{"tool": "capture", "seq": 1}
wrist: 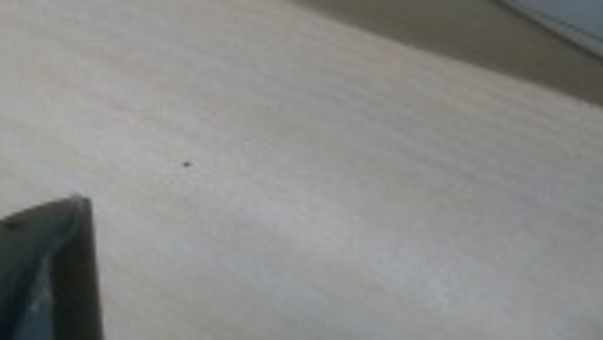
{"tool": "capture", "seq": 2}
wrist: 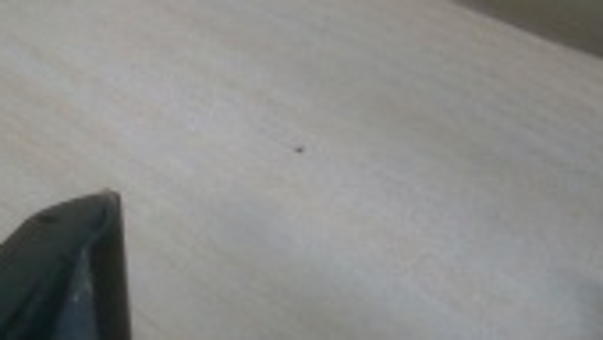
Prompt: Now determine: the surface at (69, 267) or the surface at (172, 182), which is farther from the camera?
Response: surface at (172, 182)

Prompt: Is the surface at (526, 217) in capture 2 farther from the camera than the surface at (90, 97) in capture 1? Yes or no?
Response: no

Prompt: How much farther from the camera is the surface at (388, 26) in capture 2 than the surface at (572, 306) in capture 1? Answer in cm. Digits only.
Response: 2.0

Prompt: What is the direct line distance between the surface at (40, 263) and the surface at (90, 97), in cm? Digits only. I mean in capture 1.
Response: 7.7

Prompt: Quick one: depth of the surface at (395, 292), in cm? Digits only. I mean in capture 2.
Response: 12.2

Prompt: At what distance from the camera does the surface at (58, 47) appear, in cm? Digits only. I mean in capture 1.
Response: 15.9

